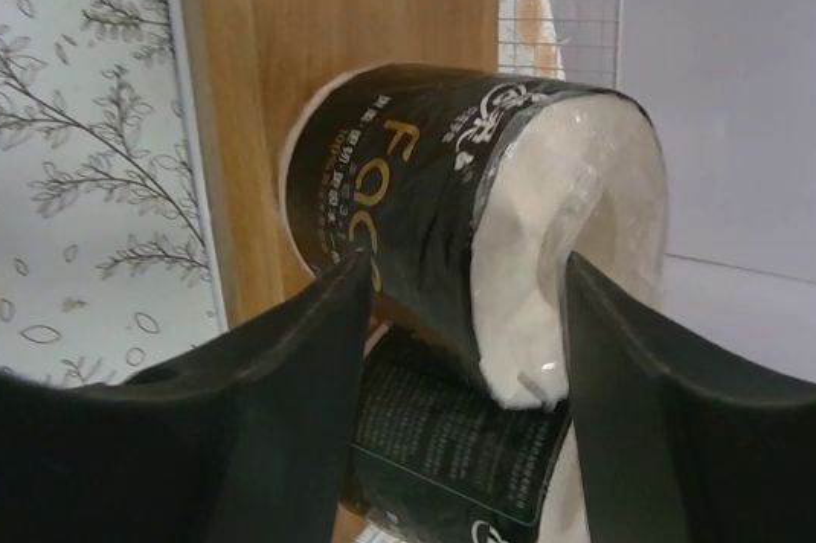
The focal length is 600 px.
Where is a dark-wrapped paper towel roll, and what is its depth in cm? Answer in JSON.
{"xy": [470, 176], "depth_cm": 15.6}
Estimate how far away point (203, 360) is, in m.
0.080
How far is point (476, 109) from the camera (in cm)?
17.2
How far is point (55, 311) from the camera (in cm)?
17.3
